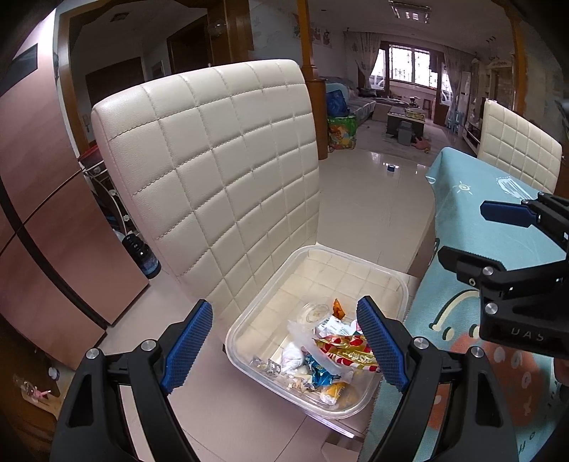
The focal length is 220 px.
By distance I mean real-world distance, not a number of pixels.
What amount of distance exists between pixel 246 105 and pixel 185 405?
1.006 m

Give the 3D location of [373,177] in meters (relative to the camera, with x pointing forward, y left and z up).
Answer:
(1.844, -0.812, 0.594)

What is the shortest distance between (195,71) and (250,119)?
4.67 inches

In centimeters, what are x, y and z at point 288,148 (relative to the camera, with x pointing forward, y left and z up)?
(38.3, -0.6, 17.4)

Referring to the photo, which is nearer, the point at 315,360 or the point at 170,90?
the point at 170,90

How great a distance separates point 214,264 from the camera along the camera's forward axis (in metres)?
0.318

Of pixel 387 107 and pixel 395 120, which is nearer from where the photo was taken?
pixel 395 120

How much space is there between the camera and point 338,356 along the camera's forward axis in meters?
0.301

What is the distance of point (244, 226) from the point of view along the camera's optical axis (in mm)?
360

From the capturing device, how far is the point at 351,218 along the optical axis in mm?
1448

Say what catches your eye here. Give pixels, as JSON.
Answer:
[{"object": "clear plastic bin", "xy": [402, 284]}]

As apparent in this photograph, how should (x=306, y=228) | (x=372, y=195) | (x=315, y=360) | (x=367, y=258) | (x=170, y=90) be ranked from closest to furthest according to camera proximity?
(x=170, y=90), (x=315, y=360), (x=306, y=228), (x=367, y=258), (x=372, y=195)

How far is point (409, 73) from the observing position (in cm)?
352.1

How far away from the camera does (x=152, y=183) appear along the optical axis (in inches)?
8.02

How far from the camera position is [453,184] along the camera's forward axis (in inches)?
12.39

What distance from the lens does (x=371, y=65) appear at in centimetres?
380.9

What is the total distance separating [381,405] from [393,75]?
6.233m

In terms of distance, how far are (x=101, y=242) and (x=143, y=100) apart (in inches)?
39.20
